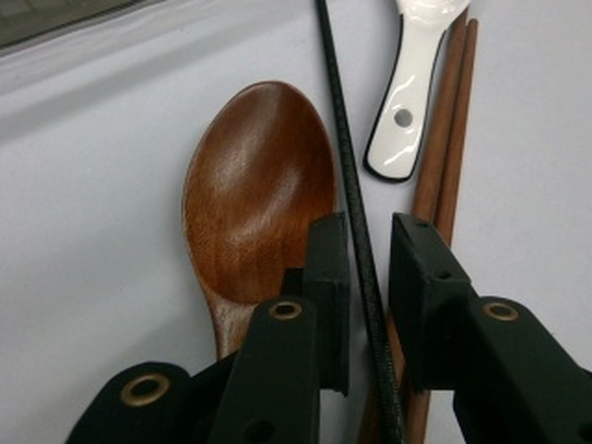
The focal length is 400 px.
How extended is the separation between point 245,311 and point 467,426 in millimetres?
49

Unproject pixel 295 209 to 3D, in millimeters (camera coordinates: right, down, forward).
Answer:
(0, -3, 107)

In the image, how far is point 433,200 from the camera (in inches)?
5.01

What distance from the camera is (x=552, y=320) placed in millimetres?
118

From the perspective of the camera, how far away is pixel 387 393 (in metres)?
0.08

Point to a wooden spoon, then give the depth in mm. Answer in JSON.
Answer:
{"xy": [259, 185], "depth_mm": 114}

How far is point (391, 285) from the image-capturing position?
0.09m

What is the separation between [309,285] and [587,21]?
208 mm

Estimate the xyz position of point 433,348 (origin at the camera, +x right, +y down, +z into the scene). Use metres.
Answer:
(0.026, 0.024, 0.073)

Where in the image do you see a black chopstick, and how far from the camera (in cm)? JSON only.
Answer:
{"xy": [348, 167], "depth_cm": 13.1}

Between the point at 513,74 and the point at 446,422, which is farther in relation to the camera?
the point at 513,74

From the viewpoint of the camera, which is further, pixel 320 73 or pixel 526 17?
pixel 526 17

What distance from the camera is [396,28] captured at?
16.4 centimetres

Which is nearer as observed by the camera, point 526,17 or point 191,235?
point 191,235

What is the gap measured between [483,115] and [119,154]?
13.0cm

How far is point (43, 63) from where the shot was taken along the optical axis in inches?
5.45

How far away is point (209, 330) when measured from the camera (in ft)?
0.36

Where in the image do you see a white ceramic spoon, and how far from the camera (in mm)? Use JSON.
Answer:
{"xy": [404, 102], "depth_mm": 132}

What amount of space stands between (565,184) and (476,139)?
0.04 m

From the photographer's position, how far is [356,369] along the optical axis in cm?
9.2
